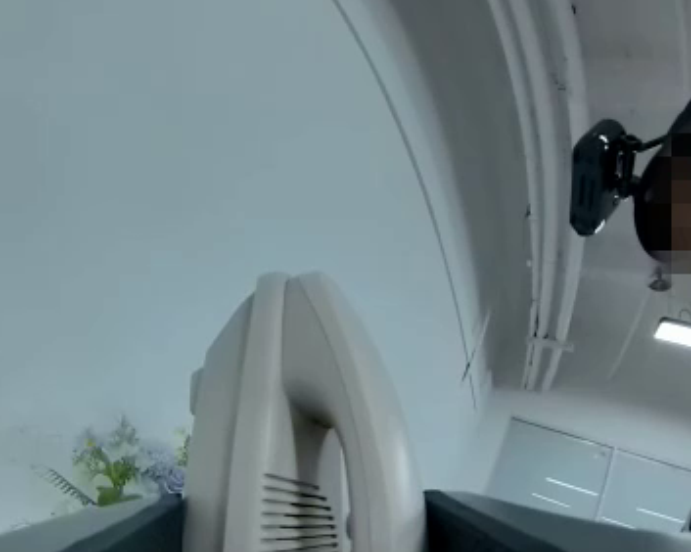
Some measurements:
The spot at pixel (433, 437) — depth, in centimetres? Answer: 158 centimeters
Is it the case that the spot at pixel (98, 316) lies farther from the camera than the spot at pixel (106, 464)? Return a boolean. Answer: True
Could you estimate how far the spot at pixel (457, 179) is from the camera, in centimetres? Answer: 158 centimeters
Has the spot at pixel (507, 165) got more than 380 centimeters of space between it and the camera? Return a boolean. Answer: False
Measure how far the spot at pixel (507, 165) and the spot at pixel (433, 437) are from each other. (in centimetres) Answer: 196 centimeters
